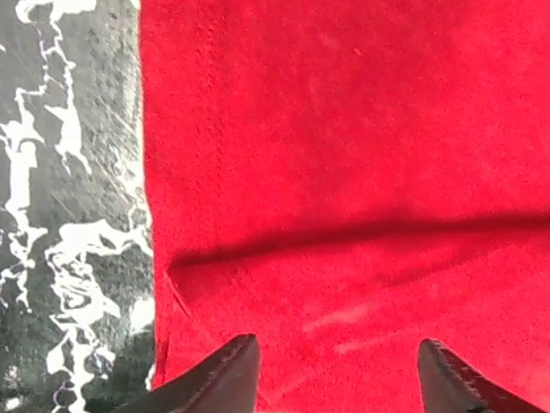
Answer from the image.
Measured against the claw, the red cloth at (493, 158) lies right.
Ignoring sideways offset, the red cloth is ahead of the fingertips along the gripper's axis by 5.8 cm.
